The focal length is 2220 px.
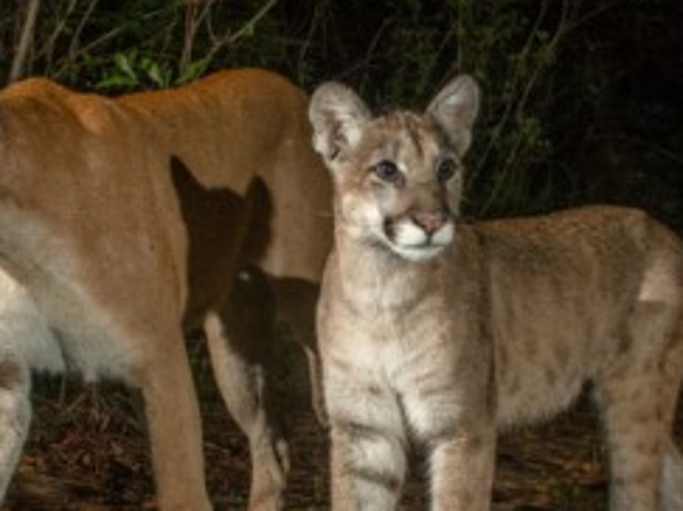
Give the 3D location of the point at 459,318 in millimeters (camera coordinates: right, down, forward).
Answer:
(303, 163, 5723)

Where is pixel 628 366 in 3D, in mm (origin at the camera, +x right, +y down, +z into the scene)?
(845, 328, 6575)

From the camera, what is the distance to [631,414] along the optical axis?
6522mm

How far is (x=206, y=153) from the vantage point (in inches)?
270

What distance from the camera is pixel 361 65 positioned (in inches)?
417

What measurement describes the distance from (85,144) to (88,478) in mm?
2233

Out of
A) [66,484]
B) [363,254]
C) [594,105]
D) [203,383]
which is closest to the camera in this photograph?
[363,254]

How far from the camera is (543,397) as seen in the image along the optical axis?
20.7 feet

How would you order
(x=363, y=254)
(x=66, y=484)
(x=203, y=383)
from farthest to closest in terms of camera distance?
1. (x=203, y=383)
2. (x=66, y=484)
3. (x=363, y=254)

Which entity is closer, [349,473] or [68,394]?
[349,473]

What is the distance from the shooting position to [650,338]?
659 cm

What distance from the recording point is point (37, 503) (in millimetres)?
7680

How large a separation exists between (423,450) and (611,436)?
944 mm

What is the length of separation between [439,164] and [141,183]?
108 centimetres

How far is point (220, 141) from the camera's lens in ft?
22.8

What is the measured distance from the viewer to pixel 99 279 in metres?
6.09

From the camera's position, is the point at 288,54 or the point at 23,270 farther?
the point at 288,54

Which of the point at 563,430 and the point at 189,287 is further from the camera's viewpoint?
the point at 563,430

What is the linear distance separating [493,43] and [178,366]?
196 inches

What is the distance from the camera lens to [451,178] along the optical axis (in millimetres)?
5813

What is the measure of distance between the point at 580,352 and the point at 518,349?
31 cm

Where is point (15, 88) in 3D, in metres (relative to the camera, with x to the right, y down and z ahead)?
(-0.94, -0.48, 6.39)

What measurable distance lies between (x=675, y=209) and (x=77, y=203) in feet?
22.7
